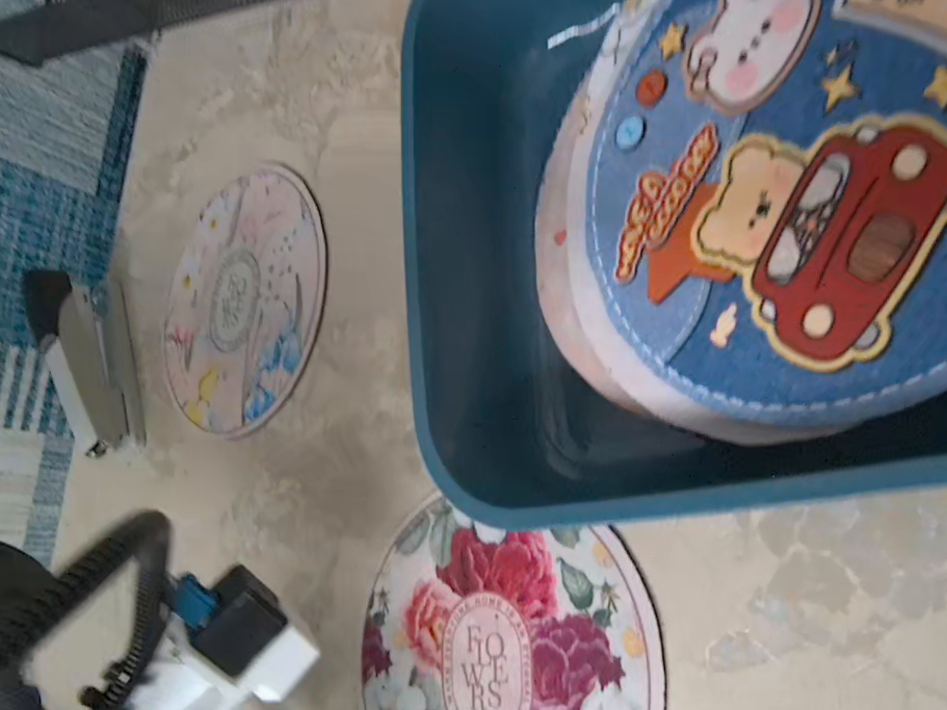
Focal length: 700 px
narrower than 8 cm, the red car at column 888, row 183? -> Yes
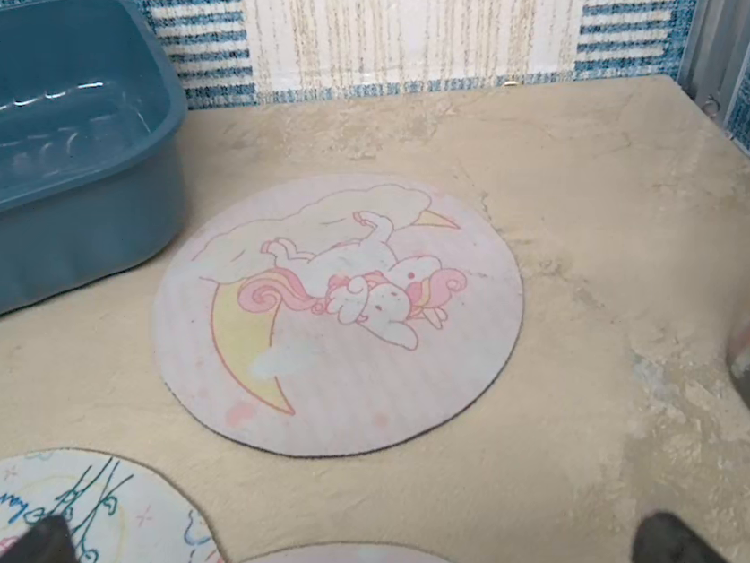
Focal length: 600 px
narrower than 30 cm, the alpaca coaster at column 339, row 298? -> Yes
